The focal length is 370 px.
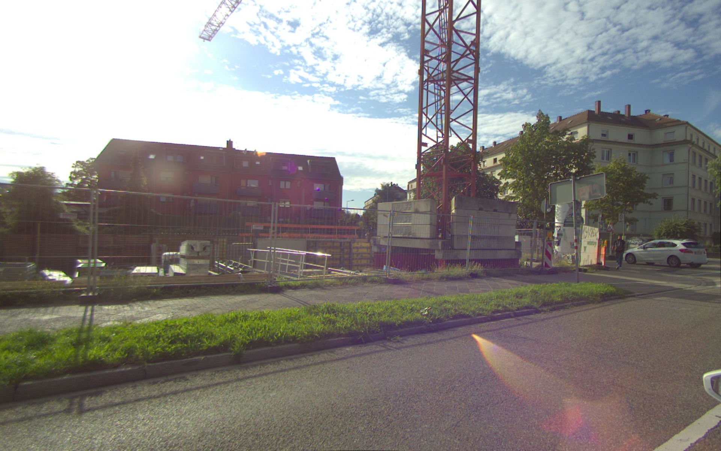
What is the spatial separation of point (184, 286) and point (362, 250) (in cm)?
1373

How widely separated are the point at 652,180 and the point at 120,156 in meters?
73.4

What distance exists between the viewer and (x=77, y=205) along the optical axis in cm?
4176

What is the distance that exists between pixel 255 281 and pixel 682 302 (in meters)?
10.1

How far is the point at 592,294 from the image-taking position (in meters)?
9.26

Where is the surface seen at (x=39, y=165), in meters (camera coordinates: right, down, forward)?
(-29.07, -5.41, 33.21)

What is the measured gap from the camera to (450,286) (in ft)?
32.4

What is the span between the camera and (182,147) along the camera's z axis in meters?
53.0

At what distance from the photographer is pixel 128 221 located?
1491 inches

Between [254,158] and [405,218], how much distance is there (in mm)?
48322

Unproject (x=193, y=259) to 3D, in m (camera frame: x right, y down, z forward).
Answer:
(-4.87, 0.86, 10.64)

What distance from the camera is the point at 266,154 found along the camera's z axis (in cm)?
6127

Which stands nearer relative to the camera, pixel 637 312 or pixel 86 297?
pixel 86 297

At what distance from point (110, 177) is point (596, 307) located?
5720 centimetres

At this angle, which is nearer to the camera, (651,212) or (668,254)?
(668,254)

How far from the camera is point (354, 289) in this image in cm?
881

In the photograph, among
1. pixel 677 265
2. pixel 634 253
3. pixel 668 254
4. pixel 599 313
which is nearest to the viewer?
pixel 599 313

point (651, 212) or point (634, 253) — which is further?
point (651, 212)

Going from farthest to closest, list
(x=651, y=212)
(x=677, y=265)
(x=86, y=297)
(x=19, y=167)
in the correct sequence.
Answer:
(x=651, y=212), (x=19, y=167), (x=677, y=265), (x=86, y=297)

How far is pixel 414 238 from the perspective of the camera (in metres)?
15.9

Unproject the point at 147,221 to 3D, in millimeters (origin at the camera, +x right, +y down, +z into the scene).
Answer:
(-23056, -711, 39406)

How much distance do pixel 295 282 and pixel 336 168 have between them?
53468mm

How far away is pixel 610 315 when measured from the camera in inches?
284
